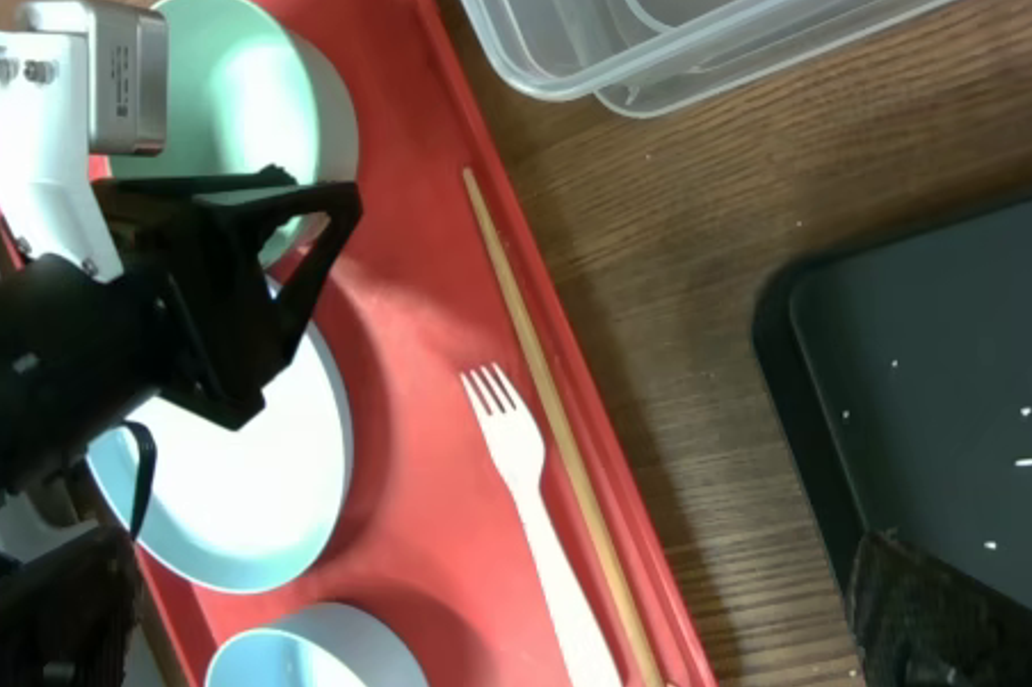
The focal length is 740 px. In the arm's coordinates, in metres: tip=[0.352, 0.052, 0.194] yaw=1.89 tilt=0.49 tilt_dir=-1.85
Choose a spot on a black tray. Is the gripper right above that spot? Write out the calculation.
Black tray: pixel (948, 325)
Spot straight below the gripper: (712, 307)
Offset right in the image ≈ 0.077 m
Offset up in the image ≈ 0.000 m
Image right, in the arm's axes = (cos(yaw), sin(yaw)) = (cos(1.89), sin(1.89)) = (-0.314, 0.949)
Image up, in the arm's axes = (-sin(yaw), cos(yaw)) = (-0.949, -0.314)
Move = offset right * image right + offset up * image up = 0.077 * (-0.314, 0.949) + 0.000 * (-0.949, -0.314) = (-0.024, 0.073) m
New position = tip + move = (0.352, 0.052) + (-0.024, 0.073) = (0.328, 0.125) m
Distance to move = sqrt((-0.024)^2 + 0.073^2) = 0.077 m
Lined up (within 0.02 m)? 0.077 >= 0.02, so no
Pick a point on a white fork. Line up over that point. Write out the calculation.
White fork: pixel (508, 423)
Spot straight below the gripper: (712, 307)
Offset right in the image ≈ -0.080 m
Offset up in the image ≈ -0.056 m
Image right, in the arm's axes = (cos(yaw), sin(yaw)) = (cos(1.89), sin(1.89)) = (-0.314, 0.949)
Image up, in the arm's axes = (-sin(yaw), cos(yaw)) = (-0.949, -0.314)
Move = offset right * image right + offset up * image up = -0.080 * (-0.314, 0.949) + (-0.056) * (-0.949, -0.314) = (0.078, -0.058) m
New position = tip + move = (0.352, 0.052) + (0.078, -0.058) = (0.430, -0.006) m
Distance to move = sqrt(0.078^2 + (-0.058)^2) = 0.097 m
Lined up to begin with (within 0.02 m)? 0.097 >= 0.02, so no
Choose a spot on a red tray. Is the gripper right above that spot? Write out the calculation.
Red tray: pixel (425, 558)
Spot straight below the gripper: (712, 307)
Offset right in the image ≈ -0.126 m
Offset up in the image ≈ -0.131 m
Image right, in the arm's axes = (cos(yaw), sin(yaw)) = (cos(1.89), sin(1.89)) = (-0.314, 0.949)
Image up, in the arm's axes = (-sin(yaw), cos(yaw)) = (-0.949, -0.314)
Move = offset right * image right + offset up * image up = -0.126 * (-0.314, 0.949) + (-0.131) * (-0.949, -0.314) = (0.164, -0.078) m
New position = tip + move = (0.352, 0.052) + (0.164, -0.078) = (0.516, -0.026) m
Distance to move = sqrt(0.164^2 + (-0.078)^2) = 0.182 m
Lined up (within 0.02 m)? 0.182 >= 0.02, so no
